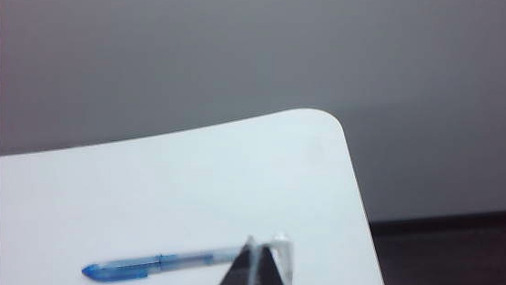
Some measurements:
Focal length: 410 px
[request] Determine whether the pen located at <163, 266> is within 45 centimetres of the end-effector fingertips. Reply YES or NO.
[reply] YES
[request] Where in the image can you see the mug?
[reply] Not in this picture
